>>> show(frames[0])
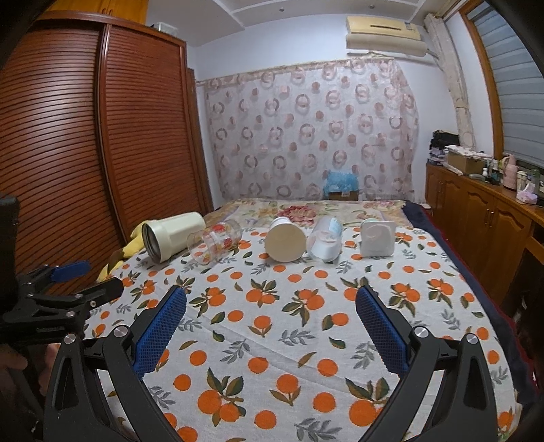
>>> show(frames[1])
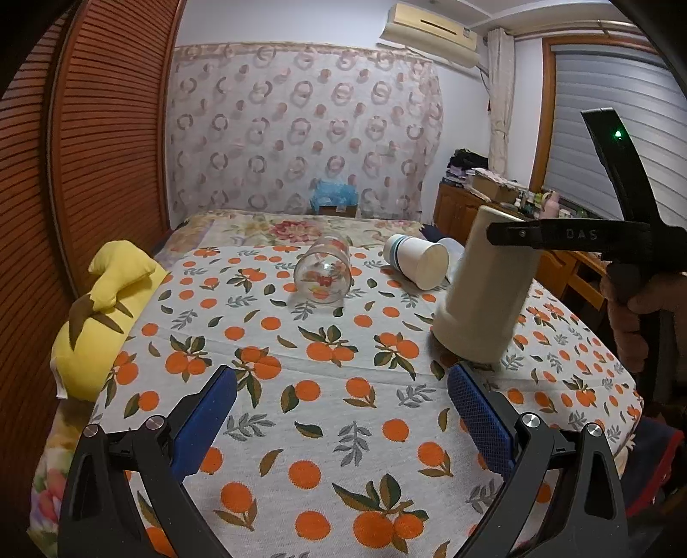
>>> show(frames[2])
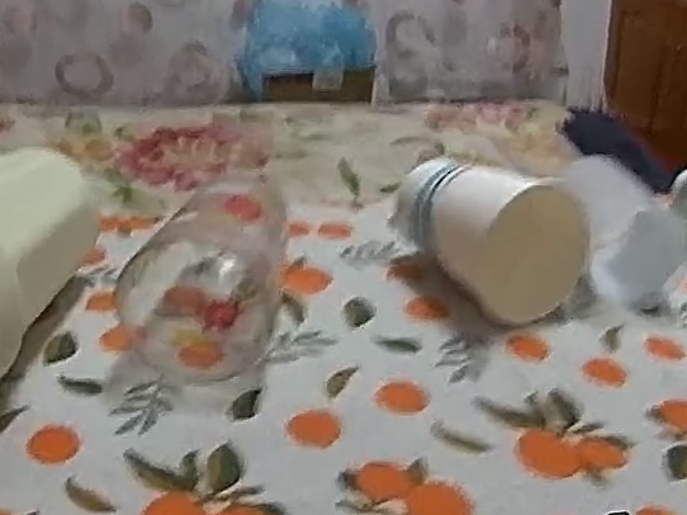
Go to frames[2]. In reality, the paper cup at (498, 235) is 6.5 cm wide.
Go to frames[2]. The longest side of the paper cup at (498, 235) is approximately 9.8 cm.
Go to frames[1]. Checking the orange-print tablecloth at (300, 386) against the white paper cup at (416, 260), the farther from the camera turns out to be the white paper cup.
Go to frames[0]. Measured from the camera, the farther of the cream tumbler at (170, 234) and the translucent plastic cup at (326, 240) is the cream tumbler.
